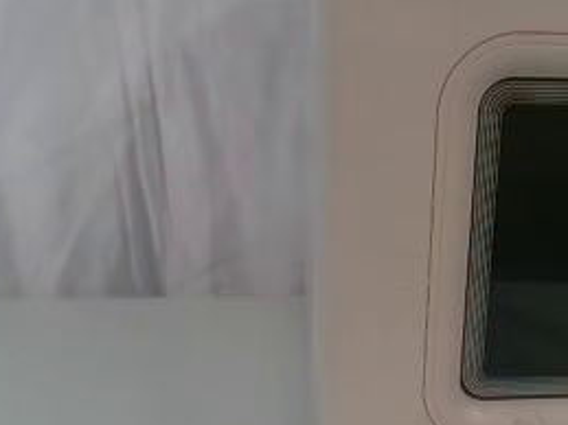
Operator: Out of the spot at pixel (165, 274) and the spot at pixel (435, 180), which is closer in?
[a] the spot at pixel (435, 180)
[b] the spot at pixel (165, 274)
Robot: [a] the spot at pixel (435, 180)
Operator: Let me know the depth of the spot at pixel (3, 125).
[a] 268.0 cm
[b] 67.0 cm
[c] 536.2 cm
[d] 134.0 cm
Robot: [b] 67.0 cm
Operator: Please report the distance between the lens and the spot at pixel (536, 222).
[a] 30.6 cm
[b] 99.7 cm
[c] 45.3 cm
[d] 67.2 cm
Robot: [a] 30.6 cm
Operator: Measure how much further back the spot at pixel (178, 415) is relative to the spot at pixel (564, 178).
[a] 8.8 cm
[b] 17.2 cm
Robot: [b] 17.2 cm
Operator: I'd like to know the distance between the spot at pixel (435, 180) and the spot at pixel (536, 222).
[a] 43.4 cm
[b] 4.4 cm
[c] 9.4 cm
[d] 20.2 cm
Robot: [b] 4.4 cm
Operator: What distance separates the spot at pixel (3, 125) from the spot at pixel (165, 274)?
[a] 26.6 cm
[b] 15.8 cm
[c] 44.7 cm
[d] 9.4 cm
Robot: [b] 15.8 cm
